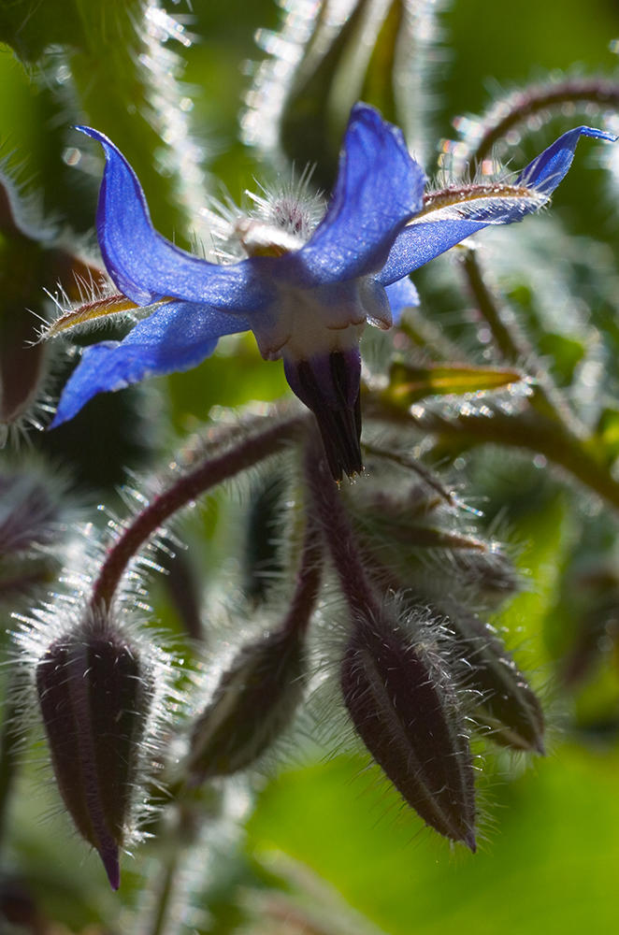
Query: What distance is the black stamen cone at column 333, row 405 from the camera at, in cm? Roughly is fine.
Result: Roughly 9 centimetres from the viewpoint.
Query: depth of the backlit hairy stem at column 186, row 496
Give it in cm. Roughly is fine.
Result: Around 10 centimetres.
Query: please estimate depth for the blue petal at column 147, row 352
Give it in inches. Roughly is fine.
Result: The camera is 3 inches from the blue petal at column 147, row 352.
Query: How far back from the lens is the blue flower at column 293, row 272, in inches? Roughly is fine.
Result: Maybe 3 inches.
